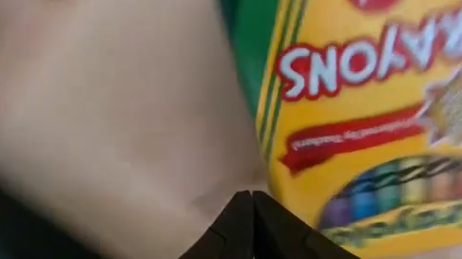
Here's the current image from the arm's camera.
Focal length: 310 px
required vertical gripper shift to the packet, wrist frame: up 2.0 inches
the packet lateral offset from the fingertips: right 1.2 inches
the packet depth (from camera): 3.1 inches
